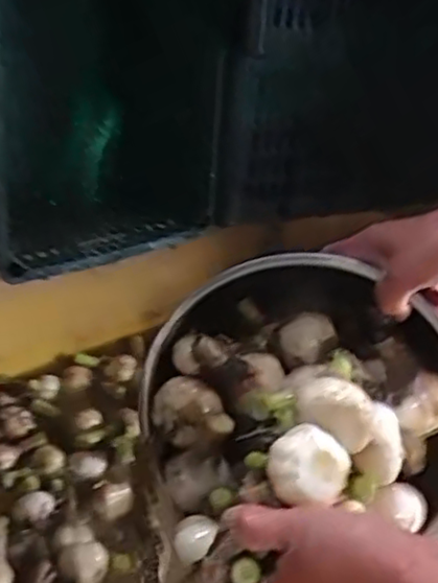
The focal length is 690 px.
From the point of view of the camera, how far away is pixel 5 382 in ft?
3.146

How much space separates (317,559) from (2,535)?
19.29 inches

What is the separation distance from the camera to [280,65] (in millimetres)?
836

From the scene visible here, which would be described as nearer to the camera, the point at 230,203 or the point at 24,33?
the point at 24,33

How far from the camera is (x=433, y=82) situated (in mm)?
964

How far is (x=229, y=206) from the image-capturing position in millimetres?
918

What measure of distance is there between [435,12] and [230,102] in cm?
31.6

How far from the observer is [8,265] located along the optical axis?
763mm

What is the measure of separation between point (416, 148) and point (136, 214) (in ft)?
1.422

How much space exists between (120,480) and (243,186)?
0.406m

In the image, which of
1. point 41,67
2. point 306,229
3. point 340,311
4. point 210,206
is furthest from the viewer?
point 306,229

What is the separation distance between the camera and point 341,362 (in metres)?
0.518

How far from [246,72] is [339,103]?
6.54 inches

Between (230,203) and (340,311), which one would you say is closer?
(340,311)

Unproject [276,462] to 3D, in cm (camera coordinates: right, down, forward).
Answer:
(3.5, 10.5, 43.8)

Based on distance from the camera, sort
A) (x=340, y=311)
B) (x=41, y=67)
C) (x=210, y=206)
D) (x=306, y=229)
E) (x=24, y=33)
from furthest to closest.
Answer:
(x=306, y=229) → (x=210, y=206) → (x=41, y=67) → (x=24, y=33) → (x=340, y=311)

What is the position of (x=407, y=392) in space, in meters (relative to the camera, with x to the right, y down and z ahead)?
(0.142, 0.076, 0.537)

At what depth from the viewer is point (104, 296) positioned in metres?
1.023

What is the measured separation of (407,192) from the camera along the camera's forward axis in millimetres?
1054

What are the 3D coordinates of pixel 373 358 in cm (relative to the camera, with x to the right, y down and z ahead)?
(12.9, 5.6, 58.8)

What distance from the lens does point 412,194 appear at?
105.9 centimetres

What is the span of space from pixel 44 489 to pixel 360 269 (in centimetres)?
50.1

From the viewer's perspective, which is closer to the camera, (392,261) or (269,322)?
(392,261)
